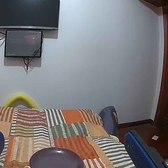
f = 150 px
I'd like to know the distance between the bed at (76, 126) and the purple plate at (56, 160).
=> ~293 mm.
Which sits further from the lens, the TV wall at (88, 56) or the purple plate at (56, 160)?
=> The TV wall.
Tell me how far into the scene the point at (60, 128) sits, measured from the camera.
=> ~746 mm.
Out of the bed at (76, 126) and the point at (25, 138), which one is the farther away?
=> The bed at (76, 126).
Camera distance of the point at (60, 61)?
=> ~1605 mm.
